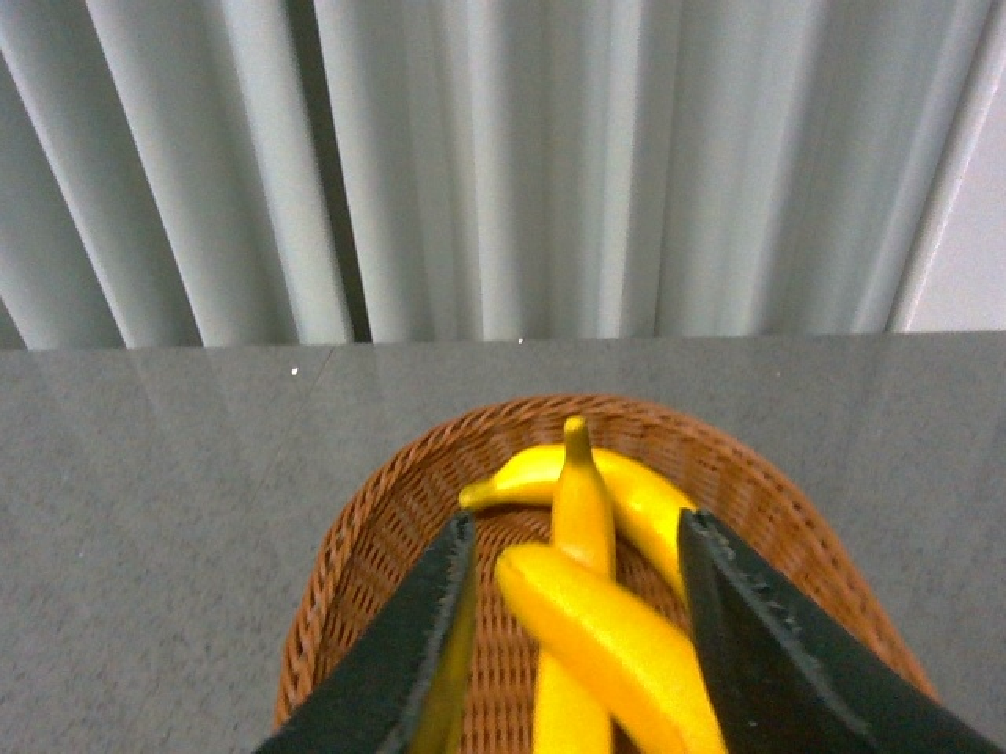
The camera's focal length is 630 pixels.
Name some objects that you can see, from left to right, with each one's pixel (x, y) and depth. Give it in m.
brown wicker basket: [385, 527]; 0.349 m
yellow banana: [568, 718]; 0.257 m
yellow banana: [635, 662]; 0.239 m
yellow banana: [648, 506]; 0.352 m

